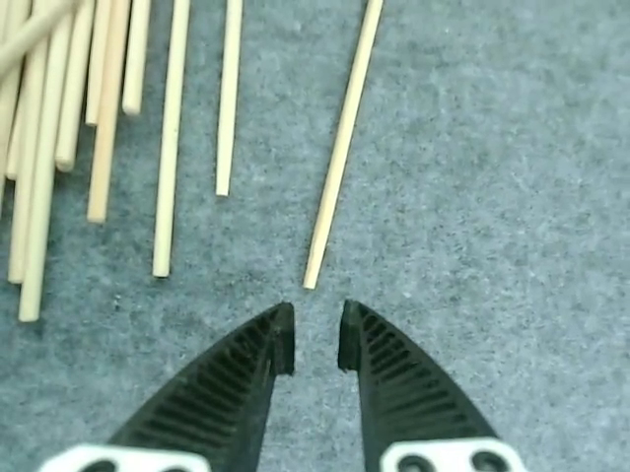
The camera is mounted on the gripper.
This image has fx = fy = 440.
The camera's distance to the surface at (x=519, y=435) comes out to one hundred seventy-two millimetres.
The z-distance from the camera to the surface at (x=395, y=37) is one hundred ninety millimetres.
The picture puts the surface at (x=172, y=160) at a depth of one hundred seventy-eight millimetres.
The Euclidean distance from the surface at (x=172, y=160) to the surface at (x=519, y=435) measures one hundred seventy-four millimetres.
